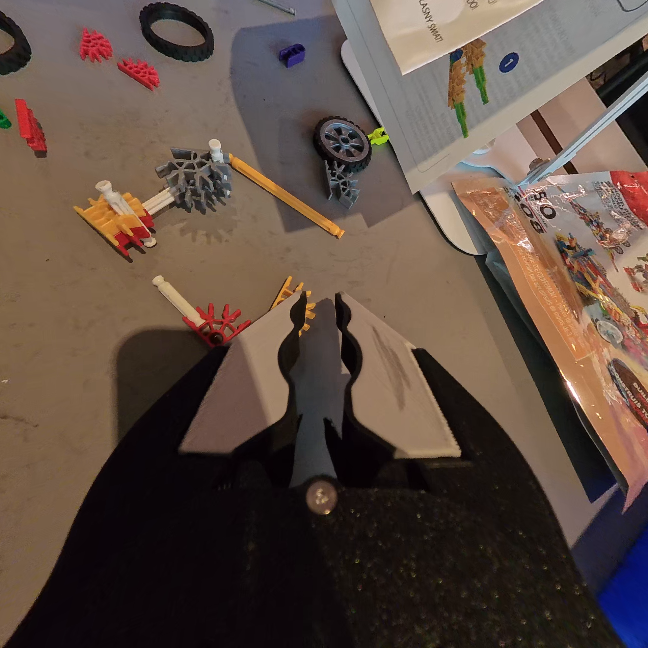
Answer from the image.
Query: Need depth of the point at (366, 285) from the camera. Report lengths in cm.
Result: around 17.8 cm
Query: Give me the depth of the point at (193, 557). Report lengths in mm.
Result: around 44 mm
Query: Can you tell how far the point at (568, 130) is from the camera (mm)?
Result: around 319 mm
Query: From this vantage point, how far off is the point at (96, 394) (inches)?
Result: around 4.7 in
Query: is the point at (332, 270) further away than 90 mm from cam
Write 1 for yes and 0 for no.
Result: 1
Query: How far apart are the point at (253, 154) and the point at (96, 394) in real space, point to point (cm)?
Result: around 16.6 cm
